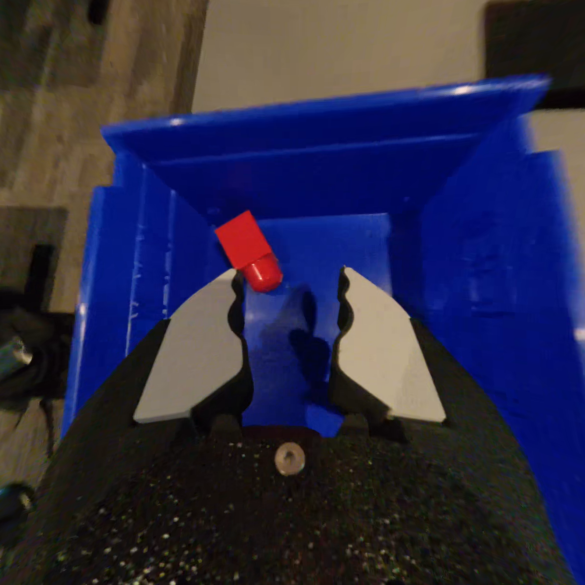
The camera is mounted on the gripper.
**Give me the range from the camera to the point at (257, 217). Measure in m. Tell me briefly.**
About 0.22 m.

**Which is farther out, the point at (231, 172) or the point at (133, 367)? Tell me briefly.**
It would be the point at (231, 172).

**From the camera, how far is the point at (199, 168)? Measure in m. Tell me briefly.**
Close to 0.16 m.

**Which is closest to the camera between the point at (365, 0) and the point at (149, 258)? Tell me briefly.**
The point at (149, 258) is in front.

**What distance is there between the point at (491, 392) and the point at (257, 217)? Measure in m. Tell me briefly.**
About 0.20 m apart.

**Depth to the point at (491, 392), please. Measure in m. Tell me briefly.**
About 0.13 m.

